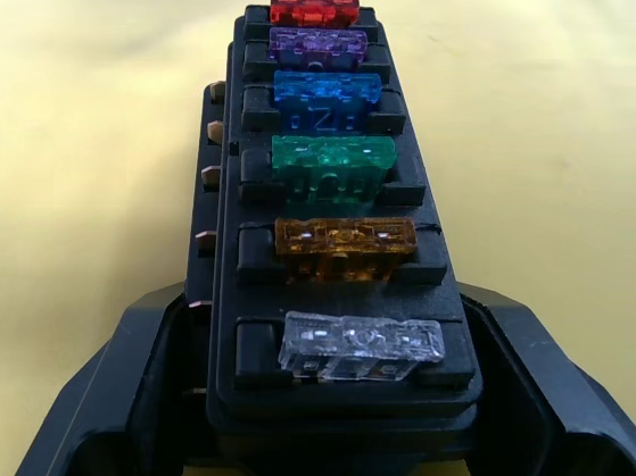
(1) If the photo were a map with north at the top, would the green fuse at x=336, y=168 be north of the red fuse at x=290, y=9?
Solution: no
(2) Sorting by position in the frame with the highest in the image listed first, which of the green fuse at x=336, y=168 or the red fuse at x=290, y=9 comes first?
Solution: the red fuse
